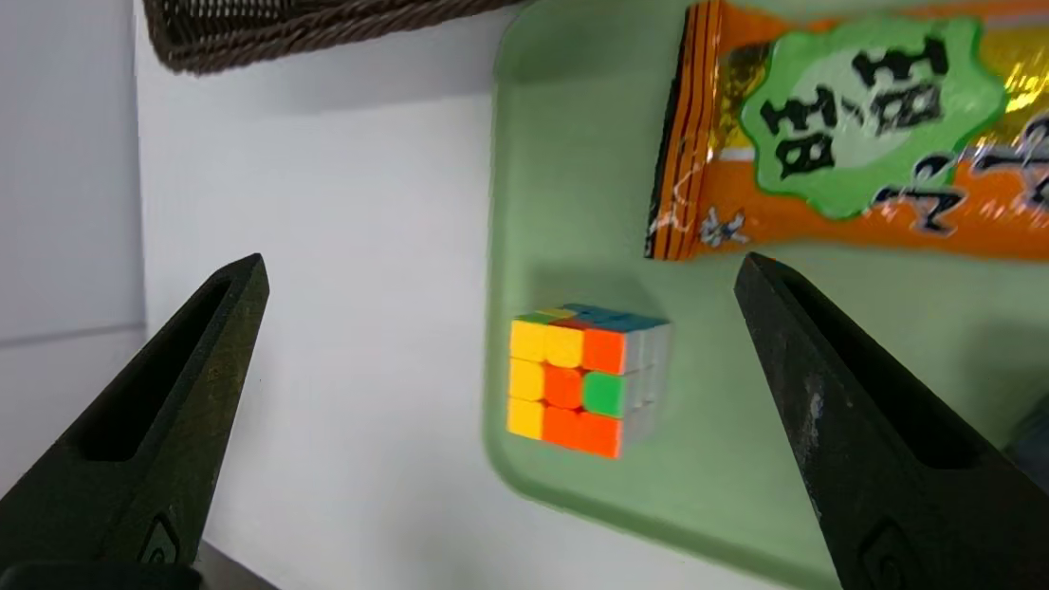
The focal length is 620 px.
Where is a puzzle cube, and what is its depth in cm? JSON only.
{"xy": [587, 351], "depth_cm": 26.5}
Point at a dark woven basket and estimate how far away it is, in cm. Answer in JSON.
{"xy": [241, 8], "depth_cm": 39.9}
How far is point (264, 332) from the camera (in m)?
0.505
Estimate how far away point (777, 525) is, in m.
0.276
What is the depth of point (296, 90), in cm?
45.1
